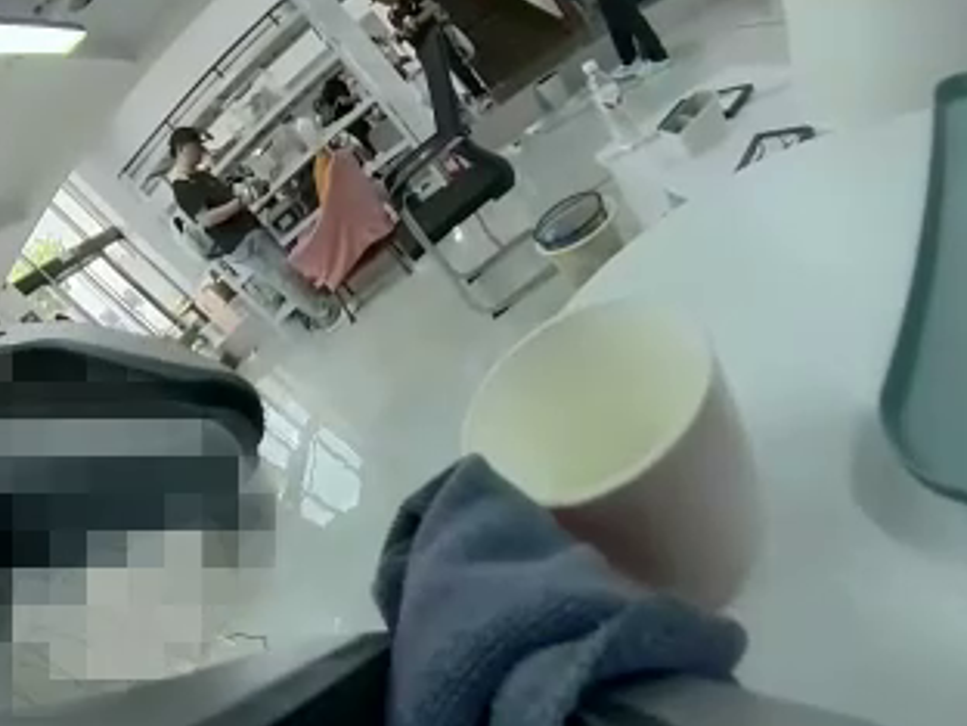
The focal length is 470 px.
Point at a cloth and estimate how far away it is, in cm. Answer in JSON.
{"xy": [357, 221], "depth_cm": 272.9}
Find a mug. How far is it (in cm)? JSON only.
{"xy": [674, 497], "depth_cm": 11.2}
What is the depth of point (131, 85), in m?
3.287
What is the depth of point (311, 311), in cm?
311.8
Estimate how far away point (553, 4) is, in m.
4.227
